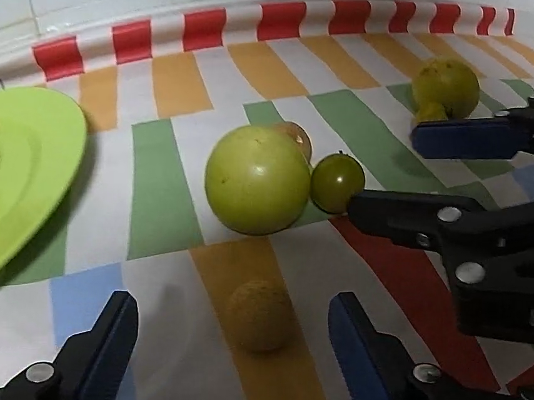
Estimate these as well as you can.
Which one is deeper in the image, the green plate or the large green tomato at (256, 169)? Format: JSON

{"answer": "green plate"}

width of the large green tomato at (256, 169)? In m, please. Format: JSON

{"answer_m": 0.047}

